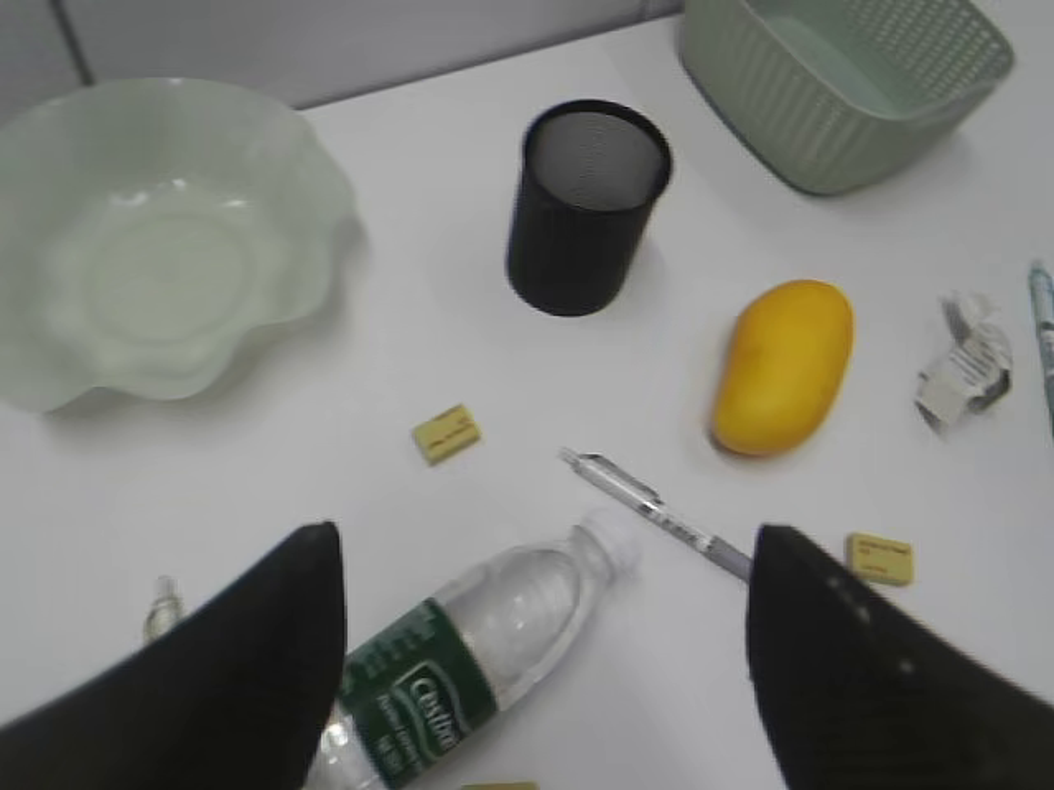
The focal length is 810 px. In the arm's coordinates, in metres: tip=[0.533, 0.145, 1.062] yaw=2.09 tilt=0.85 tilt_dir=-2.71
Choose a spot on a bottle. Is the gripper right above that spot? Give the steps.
Bottle: at (480, 659)
Where the gripper would land: (468, 714)
Gap right in the picture ~ 0.004 m
Gap up in the picture ~ 0.021 m
Picture right, in the arm's axes = (cos(yaw), sin(yaw)) = (cos(2.09), sin(2.09)) = (-0.496, 0.868)
Picture up, in the arm's axes = (-sin(yaw), cos(yaw)) = (-0.868, -0.496)
Move = gap right * picture right + gap up * picture up = 0.004 * (-0.496, 0.868) + 0.021 * (-0.868, -0.496) = (-0.020, -0.007) m
Goal = tip + move = (0.533, 0.145) + (-0.020, -0.007) = (0.513, 0.138) m
Length of the move = sqrt((-0.020)**2 + (-0.007)**2) = 0.021 m
Lined up (within 0.02 m)? 0.021 >= 0.02, so no
